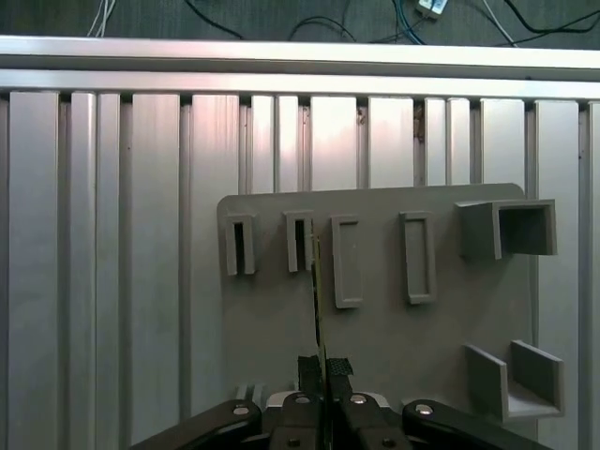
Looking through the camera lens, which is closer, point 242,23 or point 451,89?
point 451,89

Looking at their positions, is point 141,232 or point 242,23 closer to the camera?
point 141,232

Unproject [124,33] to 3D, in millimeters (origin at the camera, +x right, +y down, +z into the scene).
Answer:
(-507, -574, 1069)

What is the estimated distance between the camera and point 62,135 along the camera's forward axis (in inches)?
9.74

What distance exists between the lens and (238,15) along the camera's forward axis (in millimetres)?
1076

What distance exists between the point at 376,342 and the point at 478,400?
2.94 inches

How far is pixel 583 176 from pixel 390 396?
206 millimetres

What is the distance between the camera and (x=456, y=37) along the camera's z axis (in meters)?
1.11

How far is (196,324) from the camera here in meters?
0.25

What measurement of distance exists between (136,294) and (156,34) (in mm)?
1073

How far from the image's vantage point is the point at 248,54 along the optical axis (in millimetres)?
248

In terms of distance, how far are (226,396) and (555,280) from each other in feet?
0.79

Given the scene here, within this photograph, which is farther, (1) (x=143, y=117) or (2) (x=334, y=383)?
(1) (x=143, y=117)

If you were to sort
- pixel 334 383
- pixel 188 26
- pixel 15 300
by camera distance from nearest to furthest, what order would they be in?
1. pixel 334 383
2. pixel 15 300
3. pixel 188 26

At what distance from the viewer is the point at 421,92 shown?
0.26m

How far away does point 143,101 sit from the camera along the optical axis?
247 mm

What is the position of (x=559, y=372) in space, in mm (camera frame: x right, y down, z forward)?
(150, 82, 211)

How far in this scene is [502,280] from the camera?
0.25 meters

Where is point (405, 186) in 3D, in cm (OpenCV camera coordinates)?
(7.3, -3.0, 25.3)

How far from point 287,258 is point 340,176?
66 millimetres

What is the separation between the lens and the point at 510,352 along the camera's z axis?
0.813 ft

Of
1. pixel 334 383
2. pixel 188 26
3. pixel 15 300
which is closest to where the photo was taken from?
pixel 334 383

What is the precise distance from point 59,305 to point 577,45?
150.4 centimetres
